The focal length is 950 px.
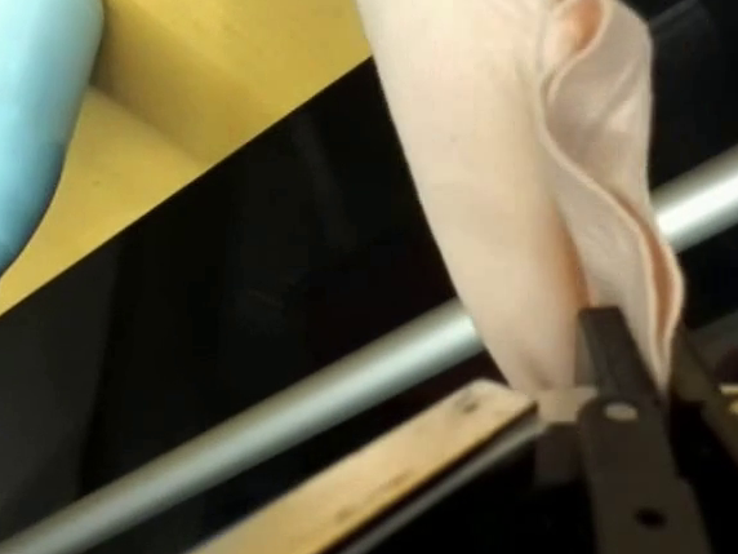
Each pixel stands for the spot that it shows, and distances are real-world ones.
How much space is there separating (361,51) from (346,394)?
21.8 cm

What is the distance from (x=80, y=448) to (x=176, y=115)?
0.52 m

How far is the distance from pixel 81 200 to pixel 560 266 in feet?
1.95

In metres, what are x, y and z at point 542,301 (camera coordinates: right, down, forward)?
(0.031, 0.004, 0.166)

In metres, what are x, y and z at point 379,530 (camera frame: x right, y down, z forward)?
(0.001, 0.027, 0.102)

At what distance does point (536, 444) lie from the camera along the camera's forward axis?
122 millimetres

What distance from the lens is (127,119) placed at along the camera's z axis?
65.1 centimetres

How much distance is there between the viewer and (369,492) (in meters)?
0.11

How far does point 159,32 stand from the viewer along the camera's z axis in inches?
23.61

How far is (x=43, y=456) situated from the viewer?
3.300ft

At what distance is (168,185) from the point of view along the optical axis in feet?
2.29

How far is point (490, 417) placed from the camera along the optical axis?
0.391 feet

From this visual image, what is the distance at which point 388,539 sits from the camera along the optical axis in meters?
0.10

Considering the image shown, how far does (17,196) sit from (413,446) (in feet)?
1.24

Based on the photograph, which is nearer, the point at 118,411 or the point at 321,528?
the point at 321,528

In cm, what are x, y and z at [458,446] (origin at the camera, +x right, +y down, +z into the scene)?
(1.1, 2.1, 11.6)

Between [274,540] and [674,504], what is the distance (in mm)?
42

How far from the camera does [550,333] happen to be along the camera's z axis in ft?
0.55

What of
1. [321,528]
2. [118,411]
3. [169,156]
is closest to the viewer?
[321,528]

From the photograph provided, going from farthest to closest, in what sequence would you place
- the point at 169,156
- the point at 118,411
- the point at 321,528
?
the point at 118,411, the point at 169,156, the point at 321,528

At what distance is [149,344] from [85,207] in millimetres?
465
